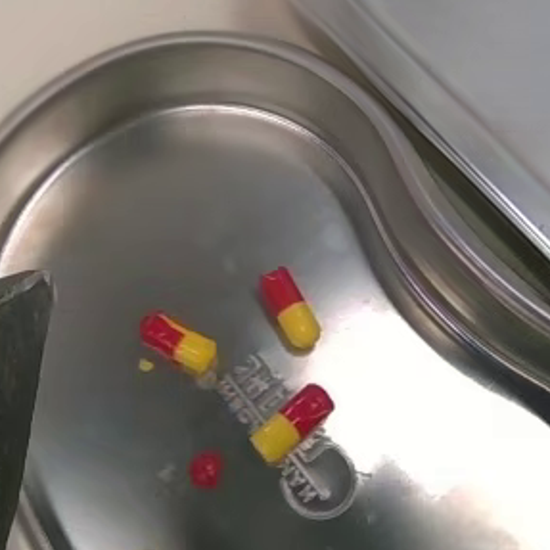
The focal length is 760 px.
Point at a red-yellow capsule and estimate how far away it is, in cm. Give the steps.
Location: (288, 305)
Edges: (268, 275), (312, 347)
Size in pixels = √((312 − 268)² + (347 − 275)²) = 84 px
Physical size ≈ 1.8 cm
Distance = focal length × physical size / size in pixels = 760 × 1.8 / 84 = 16.3 cm
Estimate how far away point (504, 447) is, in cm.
14.8
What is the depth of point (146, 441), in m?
0.154
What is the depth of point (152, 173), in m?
0.178
